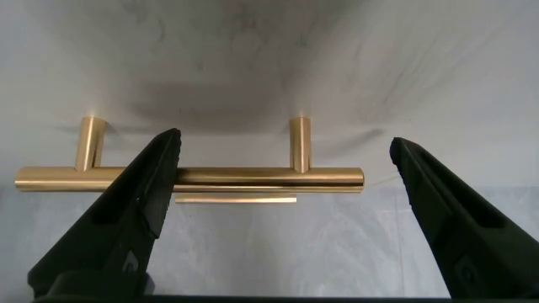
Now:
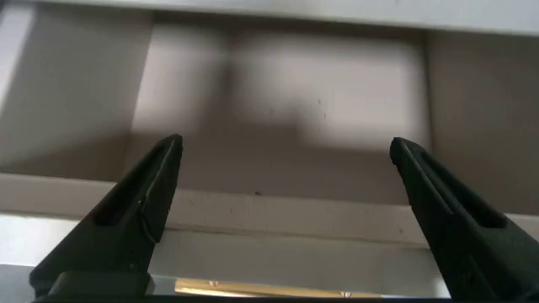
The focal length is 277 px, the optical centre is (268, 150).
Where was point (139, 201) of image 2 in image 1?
on the gripper
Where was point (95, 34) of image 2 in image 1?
out of view
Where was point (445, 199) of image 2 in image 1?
on the gripper
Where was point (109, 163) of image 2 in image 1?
out of view
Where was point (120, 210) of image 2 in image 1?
on the gripper
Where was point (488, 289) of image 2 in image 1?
on the gripper
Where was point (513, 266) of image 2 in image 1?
on the gripper
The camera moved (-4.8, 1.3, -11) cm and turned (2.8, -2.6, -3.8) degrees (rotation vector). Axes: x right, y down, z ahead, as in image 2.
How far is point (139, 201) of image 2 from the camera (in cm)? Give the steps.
Match in image 1: it moves with the camera, so can't triangulate
Depth ≈ 8.6 cm
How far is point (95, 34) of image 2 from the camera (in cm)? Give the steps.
Match in image 1: out of view, so can't triangulate
Depth ≈ 21.3 cm
